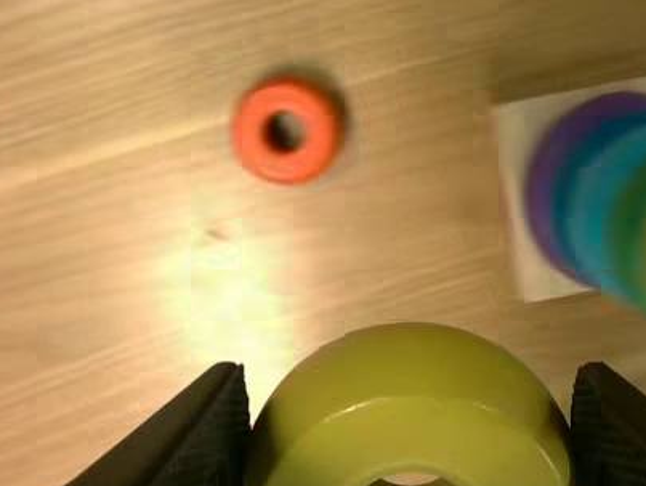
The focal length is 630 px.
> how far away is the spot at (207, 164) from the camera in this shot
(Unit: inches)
10.6in.
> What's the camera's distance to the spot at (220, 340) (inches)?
11.5in.
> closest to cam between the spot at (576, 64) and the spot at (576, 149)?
The spot at (576, 149).
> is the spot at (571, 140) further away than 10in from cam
No.
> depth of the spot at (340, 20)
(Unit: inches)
9.9in.
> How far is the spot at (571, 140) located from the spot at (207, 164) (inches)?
5.8in.
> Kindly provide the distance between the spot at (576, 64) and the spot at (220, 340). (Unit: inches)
7.7in.
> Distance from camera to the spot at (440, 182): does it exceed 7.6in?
Yes.
